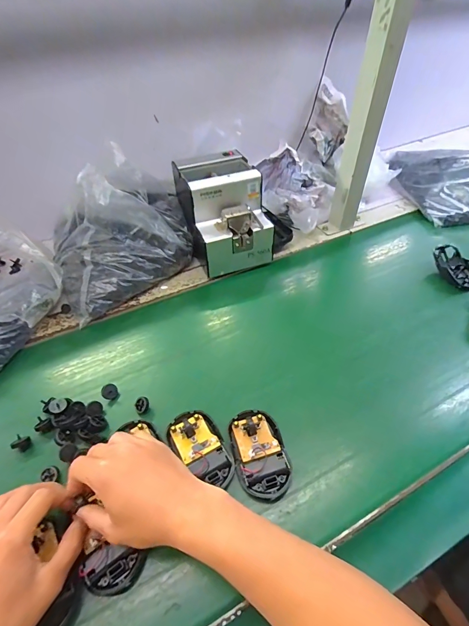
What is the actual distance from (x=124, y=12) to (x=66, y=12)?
0.384 feet

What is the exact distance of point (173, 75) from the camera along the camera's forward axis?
66.9 centimetres

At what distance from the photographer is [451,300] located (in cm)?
55.2

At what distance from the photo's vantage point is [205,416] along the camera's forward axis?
407 millimetres

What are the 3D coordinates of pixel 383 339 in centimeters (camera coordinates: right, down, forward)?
(22.9, 4.1, 51.0)

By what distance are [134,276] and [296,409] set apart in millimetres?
330

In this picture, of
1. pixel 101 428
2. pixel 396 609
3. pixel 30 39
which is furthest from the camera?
pixel 30 39

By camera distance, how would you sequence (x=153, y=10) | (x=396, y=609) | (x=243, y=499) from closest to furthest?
(x=396, y=609), (x=243, y=499), (x=153, y=10)

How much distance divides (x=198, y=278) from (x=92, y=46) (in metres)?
0.42

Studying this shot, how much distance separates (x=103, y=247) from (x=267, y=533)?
464 mm

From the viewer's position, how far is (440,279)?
1.889ft

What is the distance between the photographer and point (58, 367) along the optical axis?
0.47 metres

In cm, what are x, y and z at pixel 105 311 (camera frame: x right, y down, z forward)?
(-20.6, -0.3, 53.0)

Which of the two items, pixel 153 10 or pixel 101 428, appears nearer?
pixel 101 428

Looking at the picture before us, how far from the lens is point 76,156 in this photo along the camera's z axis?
77.1 cm

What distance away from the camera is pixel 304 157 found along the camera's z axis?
0.79 m

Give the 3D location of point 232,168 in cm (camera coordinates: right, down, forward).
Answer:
(-0.4, -26.6, 61.2)

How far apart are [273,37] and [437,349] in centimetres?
70.7

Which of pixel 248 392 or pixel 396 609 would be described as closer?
pixel 396 609

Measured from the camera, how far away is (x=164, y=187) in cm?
61.1

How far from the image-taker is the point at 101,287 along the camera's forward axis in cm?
51.5

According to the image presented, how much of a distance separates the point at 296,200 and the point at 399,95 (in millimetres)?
1076

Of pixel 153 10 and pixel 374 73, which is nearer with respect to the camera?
pixel 374 73
